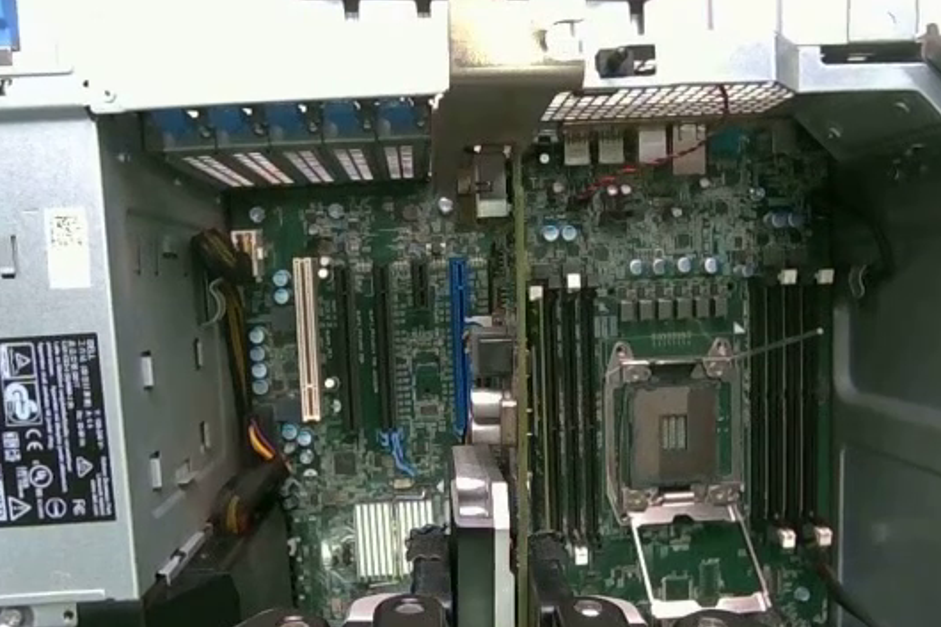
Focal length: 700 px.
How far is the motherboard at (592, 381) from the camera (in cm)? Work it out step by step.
True span ≈ 31.8 cm
Edges: (251, 381), (828, 381)
Span in pixels = 828 − 251 = 577 px
Distance = focal length × true span ÷ span in pixels = 700 × 31.8 ÷ 577 = 38.6 cm
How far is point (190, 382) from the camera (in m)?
0.307
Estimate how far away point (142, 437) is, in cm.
25.2
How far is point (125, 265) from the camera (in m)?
0.243
